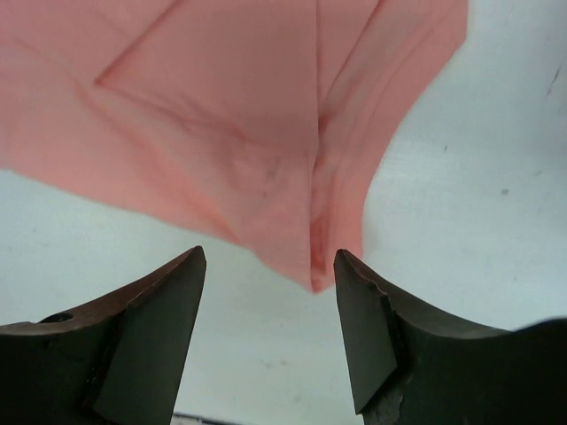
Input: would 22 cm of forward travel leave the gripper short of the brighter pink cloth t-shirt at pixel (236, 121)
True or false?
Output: False.
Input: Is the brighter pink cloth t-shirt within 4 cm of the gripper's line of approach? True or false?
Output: True.
